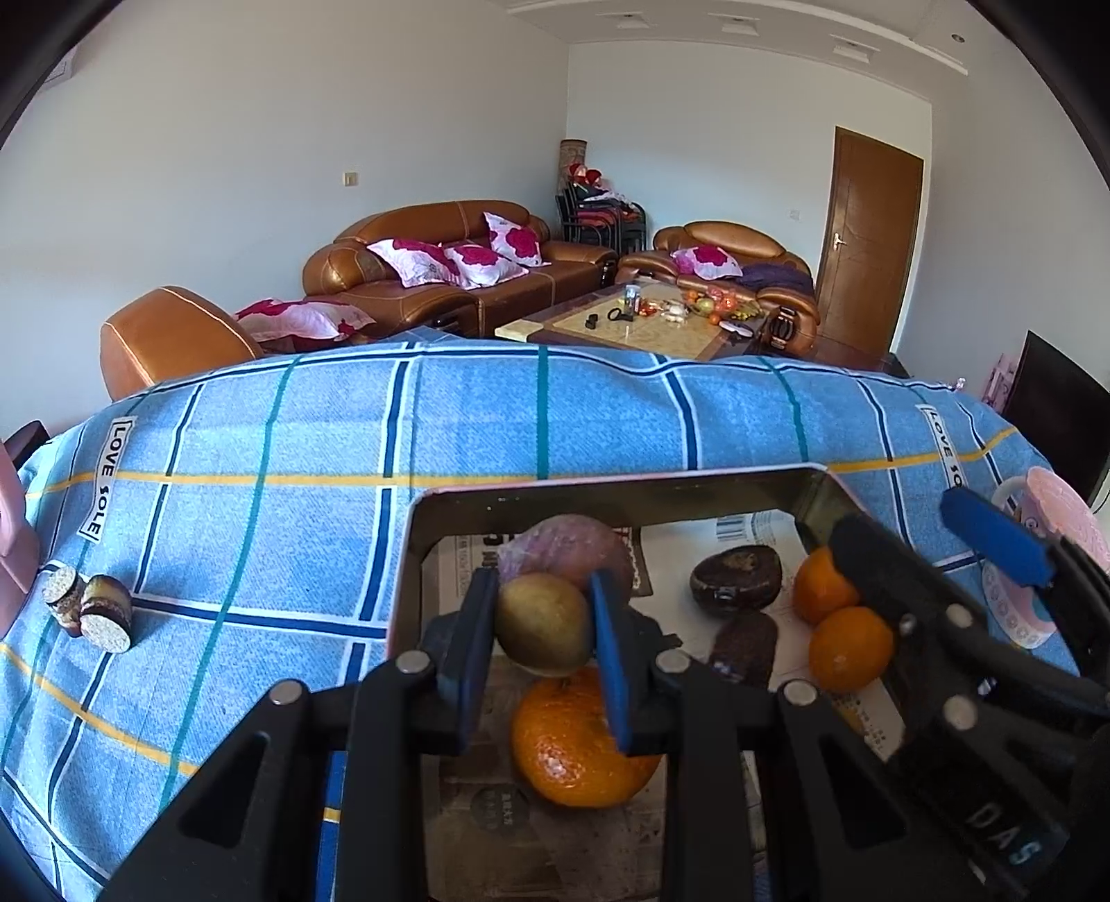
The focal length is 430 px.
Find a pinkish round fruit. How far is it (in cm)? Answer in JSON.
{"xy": [576, 549], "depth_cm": 13.6}
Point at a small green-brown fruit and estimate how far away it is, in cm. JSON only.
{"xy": [545, 625], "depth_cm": 10.0}
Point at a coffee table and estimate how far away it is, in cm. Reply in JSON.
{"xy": [646, 327], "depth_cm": 146.1}
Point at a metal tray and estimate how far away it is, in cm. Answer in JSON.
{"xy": [625, 490], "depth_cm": 17.8}
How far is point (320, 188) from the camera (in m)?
1.753
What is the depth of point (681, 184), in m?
3.117
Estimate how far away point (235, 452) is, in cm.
20.2
